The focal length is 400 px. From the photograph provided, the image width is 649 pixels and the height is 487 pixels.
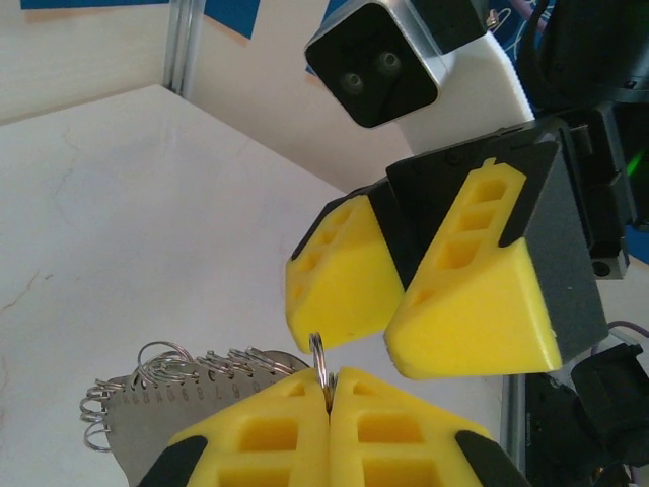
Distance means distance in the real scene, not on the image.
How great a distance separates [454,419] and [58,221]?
48.0 cm

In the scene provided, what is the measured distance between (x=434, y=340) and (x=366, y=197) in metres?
0.079

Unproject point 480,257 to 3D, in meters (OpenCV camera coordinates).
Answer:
(0.037, 0.003, 0.096)

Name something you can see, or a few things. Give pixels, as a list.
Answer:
- keyring (159, 376)

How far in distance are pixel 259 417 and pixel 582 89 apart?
0.186 meters

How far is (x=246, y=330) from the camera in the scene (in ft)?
1.369

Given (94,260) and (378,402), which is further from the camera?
(94,260)

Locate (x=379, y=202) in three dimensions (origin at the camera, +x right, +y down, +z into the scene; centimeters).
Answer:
(2.3, -1.7, 16.6)

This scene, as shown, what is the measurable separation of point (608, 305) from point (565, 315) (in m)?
0.707

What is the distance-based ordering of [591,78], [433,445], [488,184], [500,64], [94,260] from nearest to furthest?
[433,445] < [488,184] < [500,64] < [591,78] < [94,260]

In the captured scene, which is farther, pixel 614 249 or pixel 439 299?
pixel 614 249

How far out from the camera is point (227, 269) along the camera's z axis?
1.532ft

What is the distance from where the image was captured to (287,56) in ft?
2.194

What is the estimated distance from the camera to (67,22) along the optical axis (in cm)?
52.3

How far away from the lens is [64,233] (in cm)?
42.0

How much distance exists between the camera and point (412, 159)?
16.3 cm

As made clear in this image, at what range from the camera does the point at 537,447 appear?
431mm

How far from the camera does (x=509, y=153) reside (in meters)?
0.121
